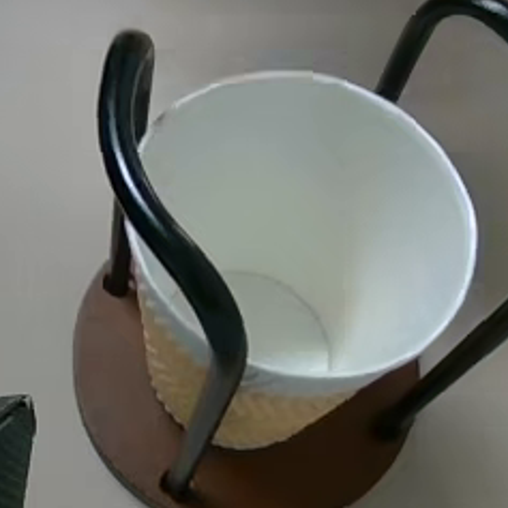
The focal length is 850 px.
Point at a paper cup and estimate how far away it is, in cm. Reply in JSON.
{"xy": [331, 215], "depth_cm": 22.7}
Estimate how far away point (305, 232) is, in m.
0.24
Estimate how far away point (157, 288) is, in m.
0.17
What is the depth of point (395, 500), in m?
0.26
